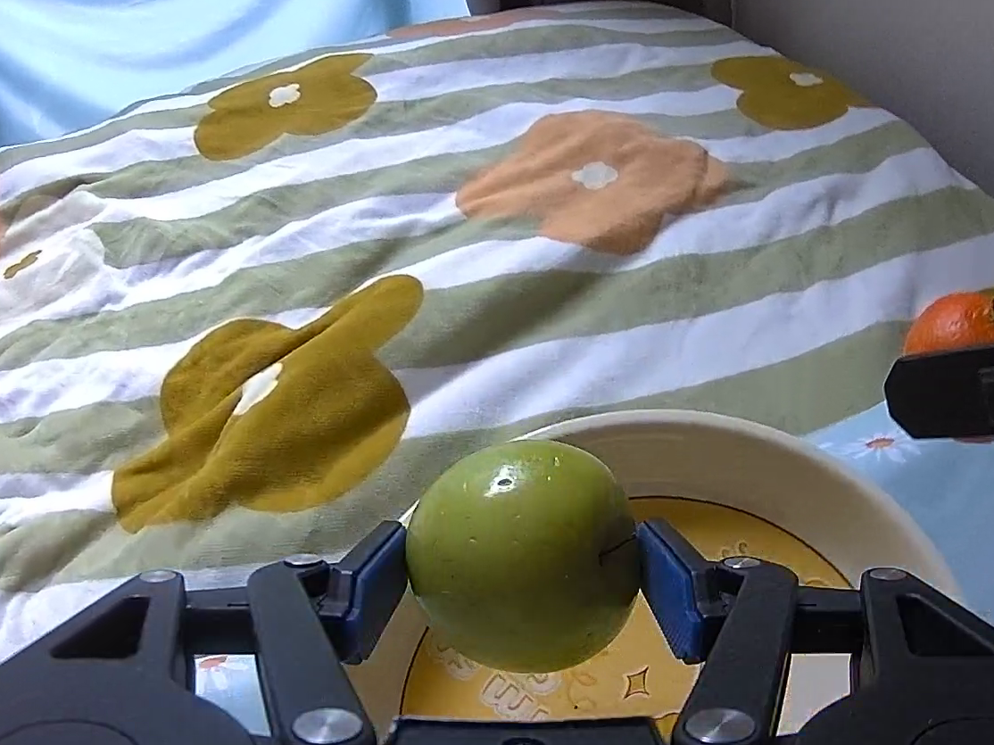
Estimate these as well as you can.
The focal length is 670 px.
Measure the width of the green apple from the image. Reply in plain English. Approximately 1.8 inches.
Which object, the green apple or the bowl, has more distance to the camera? Reply in plain English. My answer is the bowl.
